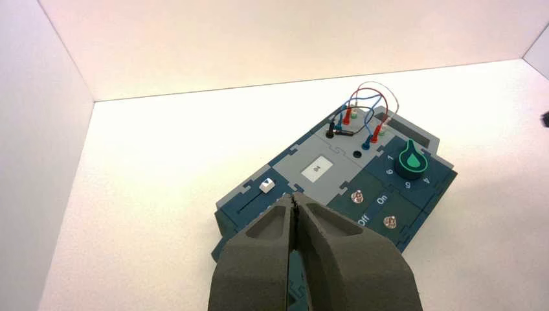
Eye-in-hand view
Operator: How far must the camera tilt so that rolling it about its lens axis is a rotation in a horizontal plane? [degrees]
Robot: 38
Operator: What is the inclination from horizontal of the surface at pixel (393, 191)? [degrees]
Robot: 0
